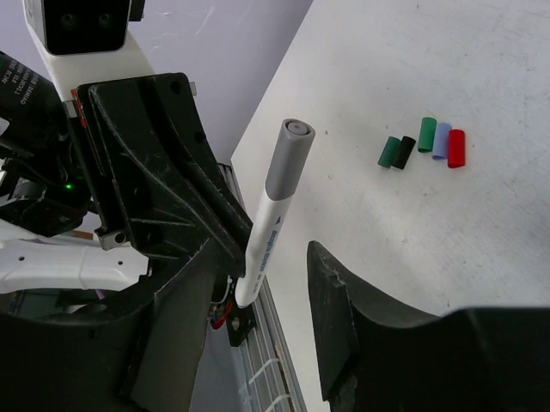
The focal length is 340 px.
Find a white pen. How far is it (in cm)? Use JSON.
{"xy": [296, 135], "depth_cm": 11.3}
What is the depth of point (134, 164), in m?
0.19
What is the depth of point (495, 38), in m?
0.27
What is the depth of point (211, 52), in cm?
62.7
